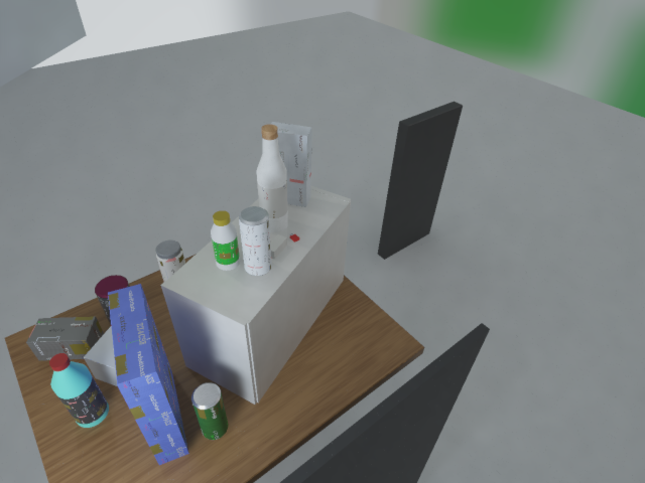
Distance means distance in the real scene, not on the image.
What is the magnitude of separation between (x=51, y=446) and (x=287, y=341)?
19.74 inches

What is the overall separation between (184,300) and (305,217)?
32.3cm

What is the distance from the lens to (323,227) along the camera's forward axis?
0.958 m

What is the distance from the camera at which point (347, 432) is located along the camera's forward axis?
2.326 ft

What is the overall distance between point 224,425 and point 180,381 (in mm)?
168

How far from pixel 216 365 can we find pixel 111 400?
242 mm

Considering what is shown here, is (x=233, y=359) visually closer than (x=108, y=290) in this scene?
Yes

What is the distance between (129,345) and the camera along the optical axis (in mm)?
693

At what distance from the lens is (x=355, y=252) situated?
8.241ft

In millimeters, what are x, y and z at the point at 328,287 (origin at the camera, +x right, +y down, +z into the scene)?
(14, 117, 1109)

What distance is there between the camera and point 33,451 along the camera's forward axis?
1630 mm

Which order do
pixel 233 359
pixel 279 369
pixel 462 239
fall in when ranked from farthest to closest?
1. pixel 462 239
2. pixel 279 369
3. pixel 233 359

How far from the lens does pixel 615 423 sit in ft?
5.884

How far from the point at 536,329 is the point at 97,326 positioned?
1950 millimetres

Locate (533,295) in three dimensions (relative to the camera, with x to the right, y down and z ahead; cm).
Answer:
(111.8, 28.5, 230.9)

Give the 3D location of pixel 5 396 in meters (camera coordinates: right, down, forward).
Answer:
(-1.297, 0.637, 1.785)

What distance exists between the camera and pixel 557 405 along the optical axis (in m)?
1.845

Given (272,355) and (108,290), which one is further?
(108,290)

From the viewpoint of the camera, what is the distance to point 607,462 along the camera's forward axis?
5.492 feet

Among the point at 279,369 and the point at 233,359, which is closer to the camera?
the point at 233,359

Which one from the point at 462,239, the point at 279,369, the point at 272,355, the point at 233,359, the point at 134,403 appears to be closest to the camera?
the point at 134,403

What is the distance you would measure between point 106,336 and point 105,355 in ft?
0.166

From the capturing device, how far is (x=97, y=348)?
0.929 m
